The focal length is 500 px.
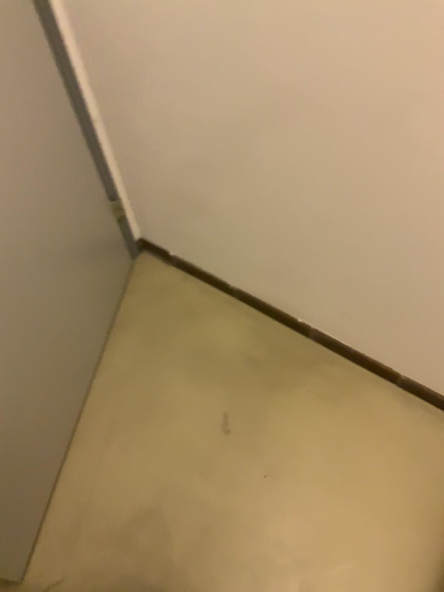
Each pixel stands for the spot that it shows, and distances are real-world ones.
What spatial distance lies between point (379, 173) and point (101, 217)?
2.61 feet

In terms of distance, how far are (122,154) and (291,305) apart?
0.60 meters

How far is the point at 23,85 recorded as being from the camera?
3.09 ft

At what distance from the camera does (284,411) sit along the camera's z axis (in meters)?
1.30

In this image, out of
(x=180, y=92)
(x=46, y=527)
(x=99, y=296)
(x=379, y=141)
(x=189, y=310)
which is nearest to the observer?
(x=379, y=141)

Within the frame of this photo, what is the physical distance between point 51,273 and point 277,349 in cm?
64

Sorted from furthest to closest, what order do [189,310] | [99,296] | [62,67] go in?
[189,310] > [99,296] > [62,67]

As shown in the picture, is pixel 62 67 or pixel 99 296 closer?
pixel 62 67

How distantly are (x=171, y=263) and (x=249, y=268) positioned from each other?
347 millimetres

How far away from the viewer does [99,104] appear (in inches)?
47.0

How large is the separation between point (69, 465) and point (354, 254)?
87 cm

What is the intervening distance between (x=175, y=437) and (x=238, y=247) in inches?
20.3

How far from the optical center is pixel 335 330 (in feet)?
4.35

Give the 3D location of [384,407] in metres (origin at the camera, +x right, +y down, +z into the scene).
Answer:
(0.42, 0.30, 1.28)

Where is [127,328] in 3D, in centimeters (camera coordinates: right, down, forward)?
(-28, 12, 149)

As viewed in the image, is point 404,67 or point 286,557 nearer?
point 404,67

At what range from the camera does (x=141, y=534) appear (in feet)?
3.82

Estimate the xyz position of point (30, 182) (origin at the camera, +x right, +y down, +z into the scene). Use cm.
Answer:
(-38, -21, 100)

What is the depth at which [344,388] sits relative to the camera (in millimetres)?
1321

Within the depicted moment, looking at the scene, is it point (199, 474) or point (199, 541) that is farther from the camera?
point (199, 474)

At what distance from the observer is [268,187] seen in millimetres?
1047

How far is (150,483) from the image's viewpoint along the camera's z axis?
4.02 ft

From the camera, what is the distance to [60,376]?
1.22 metres
